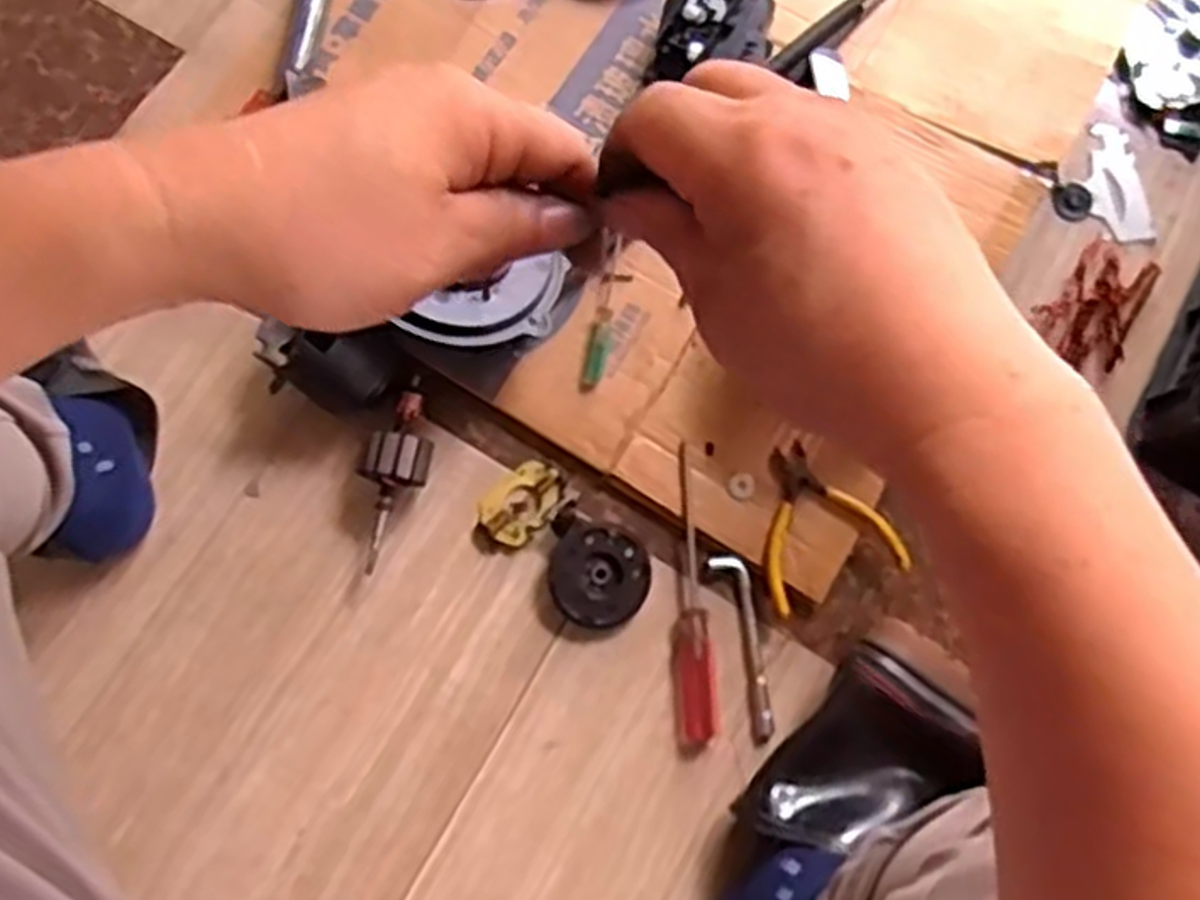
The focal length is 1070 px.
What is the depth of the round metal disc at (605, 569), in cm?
73.6
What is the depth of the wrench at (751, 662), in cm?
72.4
